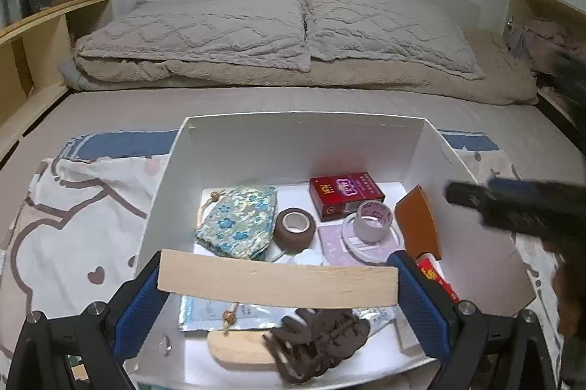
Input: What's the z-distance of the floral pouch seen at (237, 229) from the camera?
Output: I'd say 11.1 in.
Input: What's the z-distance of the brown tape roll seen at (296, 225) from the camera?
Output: I'd say 11.0 in.
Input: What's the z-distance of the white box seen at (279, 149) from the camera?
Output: I'd say 12.3 in.
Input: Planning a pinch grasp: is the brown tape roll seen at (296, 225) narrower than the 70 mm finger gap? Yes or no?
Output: yes
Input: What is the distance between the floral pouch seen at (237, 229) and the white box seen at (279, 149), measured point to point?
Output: Around 4.2 in, point to point.
